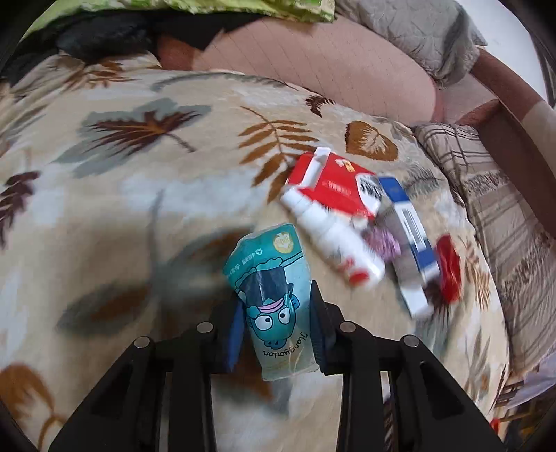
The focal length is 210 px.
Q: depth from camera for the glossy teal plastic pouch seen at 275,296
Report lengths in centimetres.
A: 9.4cm
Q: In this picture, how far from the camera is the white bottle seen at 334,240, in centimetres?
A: 15.0cm
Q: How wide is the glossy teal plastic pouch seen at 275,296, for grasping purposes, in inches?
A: 1.3in
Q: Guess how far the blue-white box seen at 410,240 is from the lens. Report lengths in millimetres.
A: 163mm
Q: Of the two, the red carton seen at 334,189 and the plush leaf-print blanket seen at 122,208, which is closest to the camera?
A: the plush leaf-print blanket
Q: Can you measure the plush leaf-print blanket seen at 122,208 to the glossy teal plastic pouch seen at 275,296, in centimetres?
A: 11.6cm
